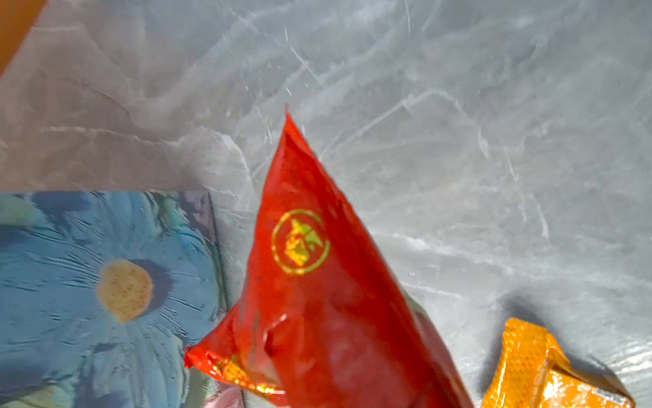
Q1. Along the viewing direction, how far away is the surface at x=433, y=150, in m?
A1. About 0.241m

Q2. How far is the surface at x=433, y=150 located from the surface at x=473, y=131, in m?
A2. About 0.028m

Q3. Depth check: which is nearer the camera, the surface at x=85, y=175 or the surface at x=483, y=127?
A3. The surface at x=483, y=127

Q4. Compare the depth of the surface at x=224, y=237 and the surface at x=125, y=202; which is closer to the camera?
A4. The surface at x=125, y=202

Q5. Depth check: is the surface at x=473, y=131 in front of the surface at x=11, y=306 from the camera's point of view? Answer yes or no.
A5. No

